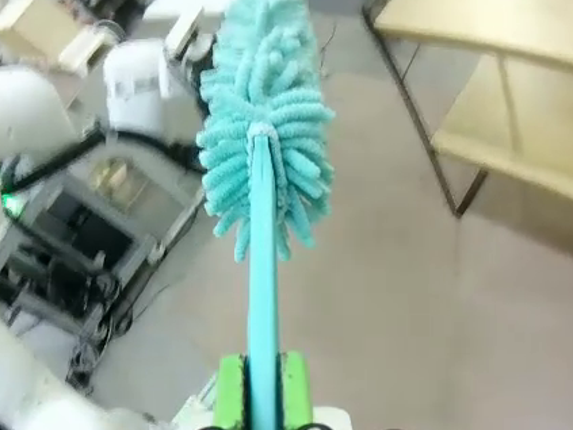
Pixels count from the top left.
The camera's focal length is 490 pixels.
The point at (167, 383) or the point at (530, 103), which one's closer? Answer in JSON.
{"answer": "point at (530, 103)"}

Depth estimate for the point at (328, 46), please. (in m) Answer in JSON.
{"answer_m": 2.54}

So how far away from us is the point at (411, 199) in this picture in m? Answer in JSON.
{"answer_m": 0.74}

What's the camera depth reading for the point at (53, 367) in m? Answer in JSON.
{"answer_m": 2.05}

